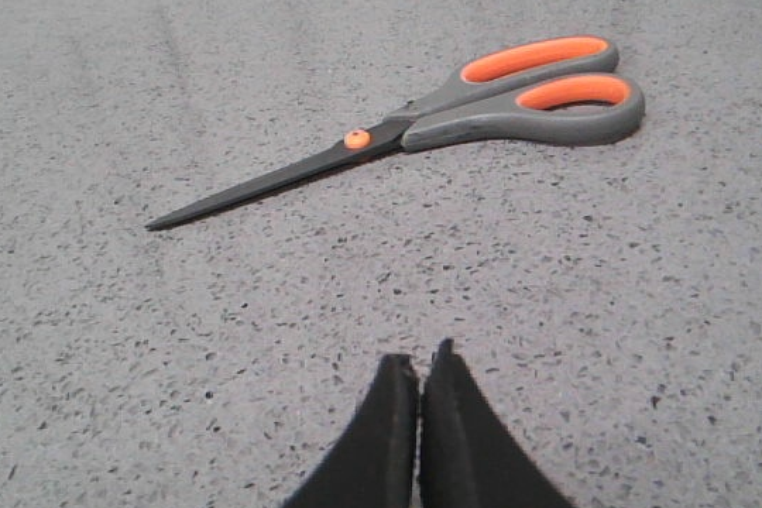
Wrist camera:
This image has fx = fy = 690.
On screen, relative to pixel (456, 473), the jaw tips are higher.
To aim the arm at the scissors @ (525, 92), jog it 4.5 cm right and 1.7 cm up.
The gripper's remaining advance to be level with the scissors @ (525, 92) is 18.0 cm.
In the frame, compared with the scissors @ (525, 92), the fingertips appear lower.
